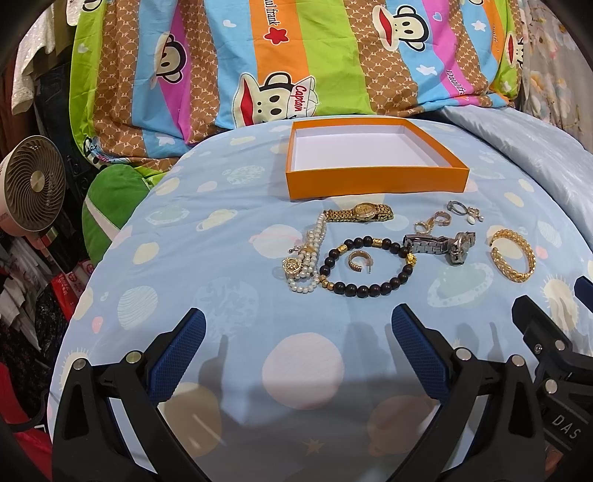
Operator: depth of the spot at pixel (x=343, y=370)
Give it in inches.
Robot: 4.4
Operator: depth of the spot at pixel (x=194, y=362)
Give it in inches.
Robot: 4.8
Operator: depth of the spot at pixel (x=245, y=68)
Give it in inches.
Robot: 17.1
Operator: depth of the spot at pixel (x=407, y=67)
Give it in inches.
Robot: 17.4
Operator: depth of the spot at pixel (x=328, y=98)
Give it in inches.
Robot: 18.9
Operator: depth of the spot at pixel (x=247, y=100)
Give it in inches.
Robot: 18.7
